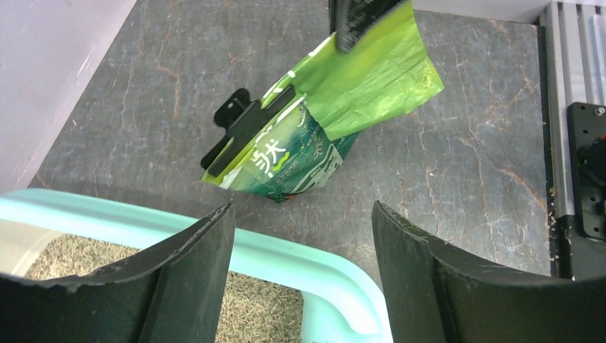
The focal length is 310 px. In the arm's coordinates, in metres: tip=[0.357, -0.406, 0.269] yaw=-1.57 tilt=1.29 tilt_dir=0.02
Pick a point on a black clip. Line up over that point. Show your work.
Black clip: at (232, 132)
Spot straight below the gripper: (316, 257)
Error right in the image ≈ -0.061 m
Error up in the image ≈ 0.081 m
Image right, in the arm's axes = (cos(yaw), sin(yaw)) = (cos(-1.57), sin(-1.57)) = (0.001, -1.000)
Image up, in the arm's axes = (-sin(yaw), cos(yaw)) = (1.000, 0.001)
Move = error right · image right + error up · image up = -0.061 · (0.001, -1.000) + 0.081 · (1.000, 0.001) = (0.081, 0.061) m
New position = tip + move = (0.357, -0.406) + (0.081, 0.061) = (0.438, -0.345) m
Length of the move = √(0.081² + 0.061²) = 0.101 m
Lined up before moving (within 0.02 m)? 0.101 ≥ 0.02, so no
